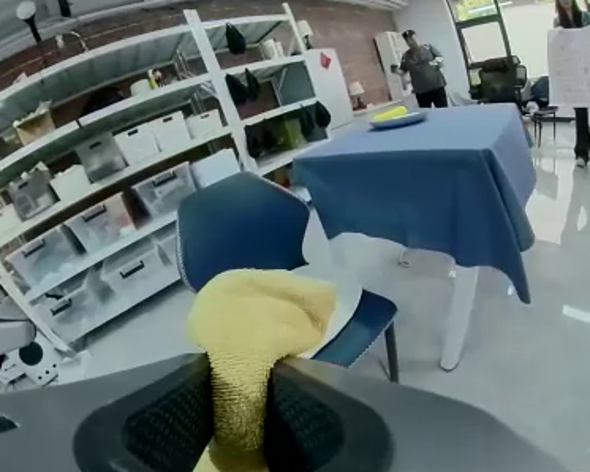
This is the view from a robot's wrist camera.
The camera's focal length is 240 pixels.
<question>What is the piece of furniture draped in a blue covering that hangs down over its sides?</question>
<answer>It is a table.</answer>
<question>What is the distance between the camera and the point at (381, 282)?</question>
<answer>129.3 centimetres</answer>
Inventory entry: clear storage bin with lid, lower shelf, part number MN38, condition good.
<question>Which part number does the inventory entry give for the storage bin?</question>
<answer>The part number given for the storage bin is MN38.</answer>
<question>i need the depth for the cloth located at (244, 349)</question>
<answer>9.3 centimetres</answer>
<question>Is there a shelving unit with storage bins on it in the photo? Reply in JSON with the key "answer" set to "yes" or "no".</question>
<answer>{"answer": "yes"}</answer>
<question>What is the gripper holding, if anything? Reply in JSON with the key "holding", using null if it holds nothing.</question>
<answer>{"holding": "yellow cloth"}</answer>
